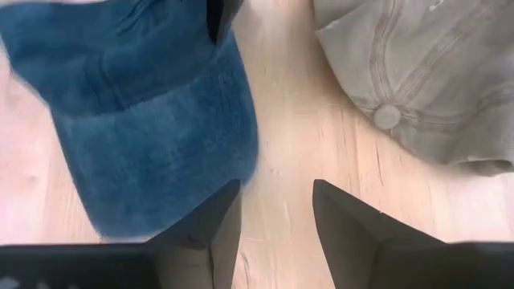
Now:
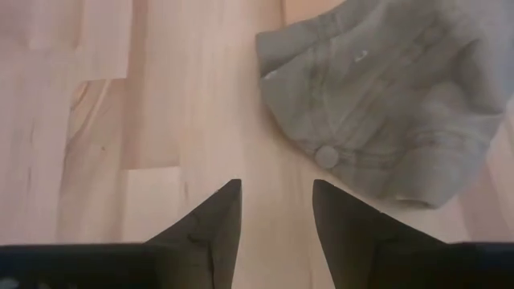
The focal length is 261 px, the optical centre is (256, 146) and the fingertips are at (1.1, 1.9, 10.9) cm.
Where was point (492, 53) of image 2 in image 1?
out of view
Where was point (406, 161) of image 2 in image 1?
[480, 122]
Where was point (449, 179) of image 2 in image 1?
out of view
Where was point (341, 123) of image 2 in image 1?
[403, 81]
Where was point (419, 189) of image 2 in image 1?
[499, 149]
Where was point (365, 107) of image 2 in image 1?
[430, 65]
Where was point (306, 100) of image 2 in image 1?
[368, 54]
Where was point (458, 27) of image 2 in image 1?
out of view
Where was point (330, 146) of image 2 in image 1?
[391, 105]
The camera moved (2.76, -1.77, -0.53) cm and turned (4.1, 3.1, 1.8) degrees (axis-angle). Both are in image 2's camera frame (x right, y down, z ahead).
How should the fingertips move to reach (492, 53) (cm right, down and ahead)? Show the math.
Same point in image 1: out of view, so can't triangulate
Estimated depth ≈ 16.0 cm
Right of the camera ≈ 14.7 cm
Down from the camera ≈ -5.8 cm
From the fingertips = (right, down, depth) - fingertips = (14.7, -5.8, 16.0) - (1.1, 1.9, 10.9) = (13.6, -7.7, 5.1) cm
Would the fingertips close on that exact spot? no
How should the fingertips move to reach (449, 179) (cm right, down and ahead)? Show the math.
Same point in image 1: out of view, so can't triangulate
Estimated depth ≈ 14.2 cm
Right of the camera = (x - centre x) · depth / focal length = (449 - 256) · 14.2 / 261 = 10.5 cm
Down from the camera = (y - centre y) · depth / focal length = (179 - 146) · 14.2 / 261 = 1.8 cm
From the fingertips = (right, down, depth) - fingertips = (10.5, 1.8, 14.2) - (1.1, 1.9, 10.9) = (9.4, -0.1, 3.3) cm
Would the fingertips close on that exact spot? no
